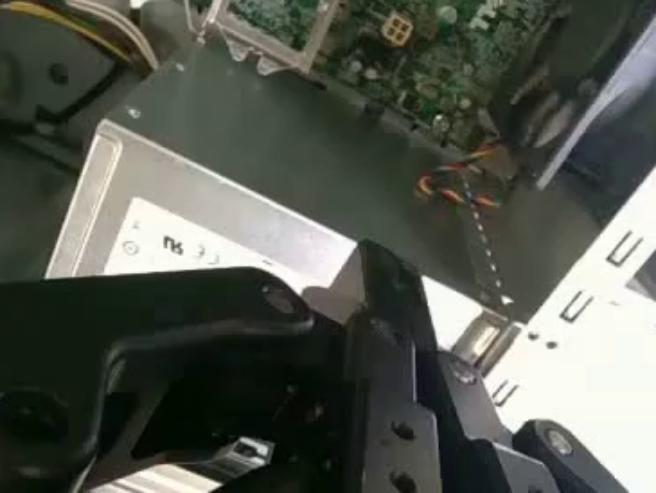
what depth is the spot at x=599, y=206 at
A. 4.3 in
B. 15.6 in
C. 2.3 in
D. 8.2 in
D
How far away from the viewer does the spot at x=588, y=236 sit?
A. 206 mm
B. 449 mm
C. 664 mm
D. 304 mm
A
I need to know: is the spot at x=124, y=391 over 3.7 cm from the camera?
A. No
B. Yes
B
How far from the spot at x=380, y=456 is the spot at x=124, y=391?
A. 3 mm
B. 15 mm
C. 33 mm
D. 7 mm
C
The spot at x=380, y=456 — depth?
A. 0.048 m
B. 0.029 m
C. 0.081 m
C
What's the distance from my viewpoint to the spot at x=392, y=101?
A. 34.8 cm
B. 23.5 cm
A
